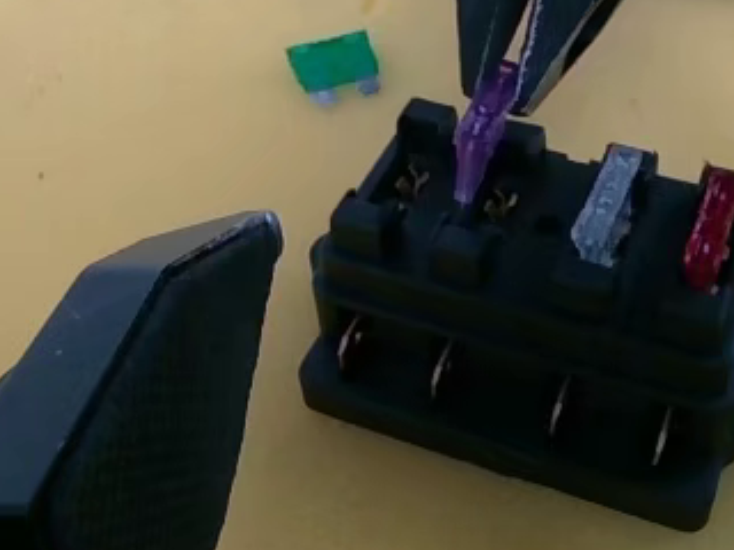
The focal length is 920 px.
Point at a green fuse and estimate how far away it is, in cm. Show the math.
Location: (333, 65)
Opposite edges: (294, 77), (376, 59)
Apparent span = √((376 - 294)² + (77 - 59)²) = 84 px
Real span ≈ 1.8 cm
Depth = focal length × real span / apparent span = 920 × 1.8 / 84 = 19.7 cm
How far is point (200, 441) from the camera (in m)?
0.079
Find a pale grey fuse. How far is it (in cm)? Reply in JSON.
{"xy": [611, 200], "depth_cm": 12.6}
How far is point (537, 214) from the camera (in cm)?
13.4
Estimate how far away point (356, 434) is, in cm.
14.0
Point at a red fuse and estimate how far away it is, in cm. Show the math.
Location: (719, 228)
Opposite edges: (700, 291), (731, 171)
Apparent span = √((731 - 700)² + (291 - 171)²) = 124 px
Real span ≈ 1.8 cm
Depth = focal length × real span / apparent span = 920 × 1.8 / 124 = 13.4 cm
